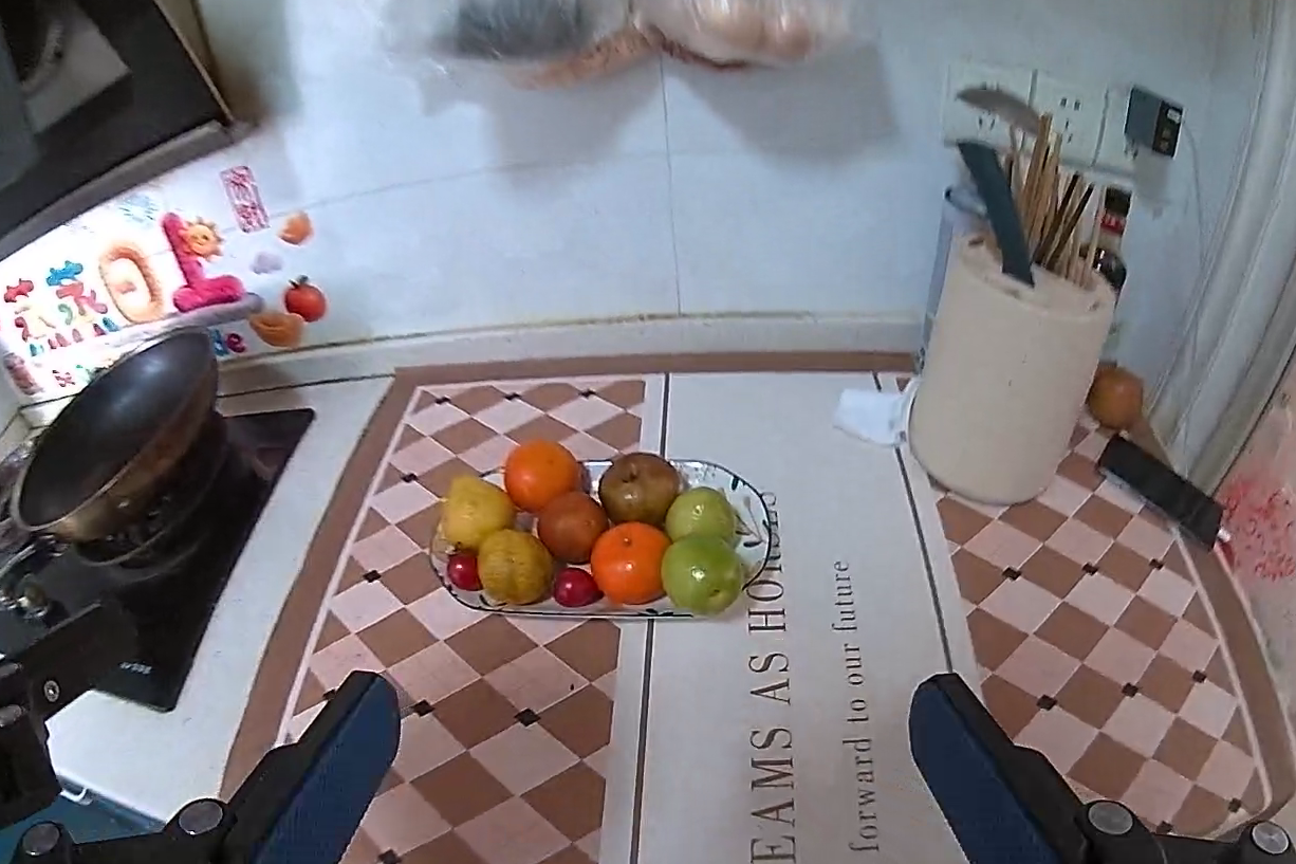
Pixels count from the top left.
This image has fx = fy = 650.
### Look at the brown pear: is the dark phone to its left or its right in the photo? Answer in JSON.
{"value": "right"}

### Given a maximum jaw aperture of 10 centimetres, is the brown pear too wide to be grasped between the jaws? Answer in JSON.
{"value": false}

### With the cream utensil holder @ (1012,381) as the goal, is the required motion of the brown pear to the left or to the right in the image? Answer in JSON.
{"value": "right"}

